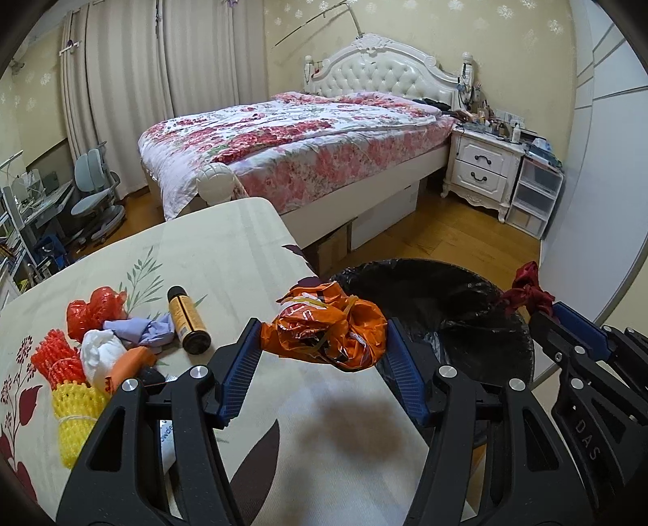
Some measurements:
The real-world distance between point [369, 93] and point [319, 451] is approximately 211.1 centimetres.
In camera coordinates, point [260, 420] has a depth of 13.3 centimetres.
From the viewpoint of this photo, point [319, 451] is 11.9 centimetres away.
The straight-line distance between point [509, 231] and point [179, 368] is 186.9 centimetres.
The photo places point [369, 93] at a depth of 162.6 centimetres.
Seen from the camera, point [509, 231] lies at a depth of 137.7 centimetres.
